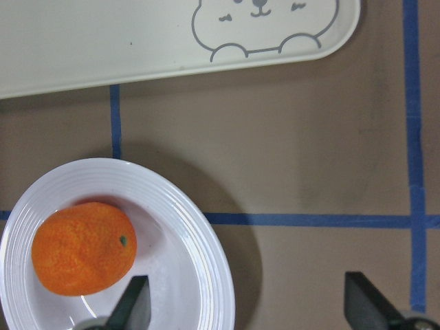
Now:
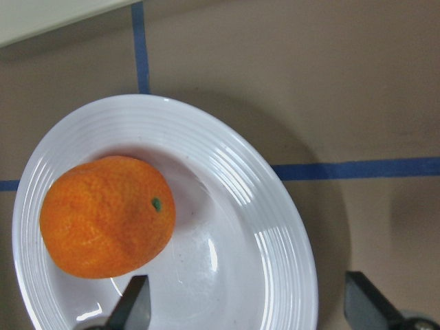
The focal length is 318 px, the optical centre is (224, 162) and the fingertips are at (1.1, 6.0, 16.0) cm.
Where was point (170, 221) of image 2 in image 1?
[133, 253]
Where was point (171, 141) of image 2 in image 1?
[136, 195]
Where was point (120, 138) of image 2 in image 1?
[96, 189]
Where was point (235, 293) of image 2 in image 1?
[180, 307]
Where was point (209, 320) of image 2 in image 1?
[159, 327]
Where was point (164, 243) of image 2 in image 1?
[127, 269]
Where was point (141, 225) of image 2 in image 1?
[112, 257]
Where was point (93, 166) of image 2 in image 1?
[77, 212]
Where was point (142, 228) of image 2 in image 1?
[112, 259]
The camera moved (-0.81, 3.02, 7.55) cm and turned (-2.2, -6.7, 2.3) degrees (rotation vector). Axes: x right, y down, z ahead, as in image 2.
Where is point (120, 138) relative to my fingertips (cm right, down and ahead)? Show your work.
Same point in image 1: (96, 189)
Lens distortion: small
Without the rotation = (96, 189) rotated by (2.2, 6.7, -2.3) degrees = (139, 180)
Disparity in y = 180 - 138 = 42 px
Pixels from centre = 180 - 162 = 18 px
Depth = (focal length * move down - pixels from centre * move ahead) / disparity = (318 * 3.02 - 18 * 7.55) / 42 = (960.36 - 135.9) / 42 = 824.46 / 42 = 19.6 cm
Right of the camera = (x - centre x) * depth / focal length = (120 - 224) * 19.6 / 318 = -6.4 cm
Down from the camera = (y - centre y) * depth / focal length = (138 - 162) * 19.6 / 318 = -1.5 cm
From the fingertips = (right, down, depth) - fingertips = (-6.4, -1.5, 19.6) - (1.1, 6.0, 16.0) = (-7.5, -7.5, 3.6) cm
If I closed now, would that point be between the fingertips? no
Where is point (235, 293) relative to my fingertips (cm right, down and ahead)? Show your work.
Same point in image 1: (180, 307)
Lens distortion: small
Without the rotation = (180, 307) rotated by (2.2, 6.7, -2.3) degrees = (223, 292)
Disparity in x = 223 - 235 = -12 px
Pixels from centre = 223 - 224 = -1 px
Depth = (focal length * move right - pixels from centre * move ahead) / disparity = (318 * (-0.81) - (-1) * 7.55) / (-12) = (-257.58 - (-7.55)) / (-12) = -250.03 / (-12) = 20.8 cm
Right of the camera = (x - centre x) * depth / focal length = (235 - 224) * 20.8 / 318 = 0.7 cm
Down from the camera = (y - centre y) * depth / focal length = (293 - 162) * 20.8 / 318 = 8.6 cm
From the fingertips = (right, down, depth) - fingertips = (0.7, 8.6, 20.8) - (1.1, 6.0, 16.0) = (-0.4, 2.6, 4.8) cm
If I closed now, would that point be between the fingertips? no
